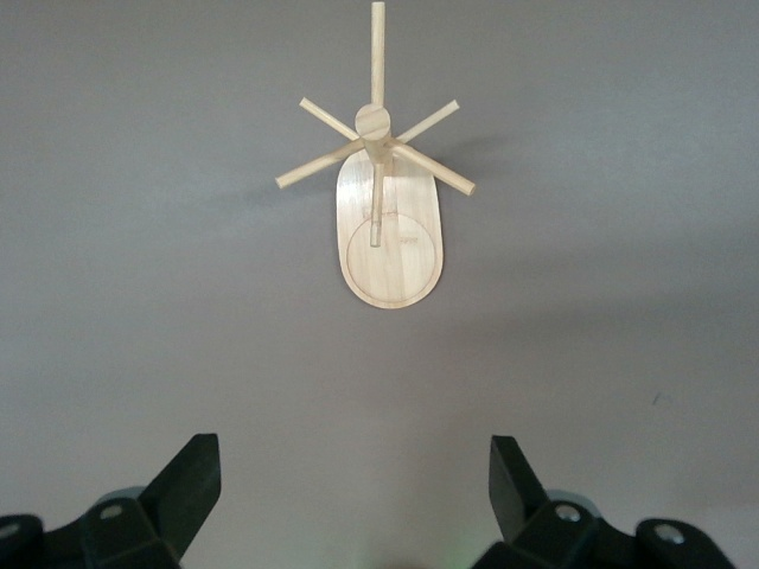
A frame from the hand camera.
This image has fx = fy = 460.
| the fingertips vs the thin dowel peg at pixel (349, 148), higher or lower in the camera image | lower |
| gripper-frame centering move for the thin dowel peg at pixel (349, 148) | left 17 mm / up 157 mm |
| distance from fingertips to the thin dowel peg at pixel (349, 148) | 271 mm |
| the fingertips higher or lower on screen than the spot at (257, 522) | higher |
